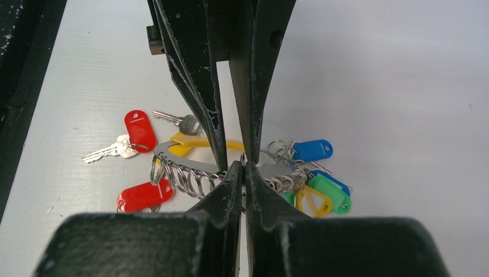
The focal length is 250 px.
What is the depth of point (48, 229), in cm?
20.6
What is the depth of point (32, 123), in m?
0.235
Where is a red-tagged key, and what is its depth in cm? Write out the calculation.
Position in the image: (138, 125)
Edge pixels: (129, 135), (151, 127)
Size in the image = sqrt((151 - 129)**2 + (135 - 127)**2) = 23 px
Actual size ~ 2.2 cm
Depth = focal length * actual size / size in the image = 250 * 2.2 / 23 = 23.9 cm
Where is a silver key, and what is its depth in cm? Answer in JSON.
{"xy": [185, 122], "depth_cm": 25.8}
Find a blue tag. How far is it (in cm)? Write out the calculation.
Position in the image: (315, 150)
Edge pixels: (311, 140), (314, 160)
Size in the image = sqrt((314 - 311)**2 + (160 - 140)**2) = 20 px
Actual size ~ 2.1 cm
Depth = focal length * actual size / size in the image = 250 * 2.1 / 20 = 26.2 cm
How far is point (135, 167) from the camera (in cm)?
23.6
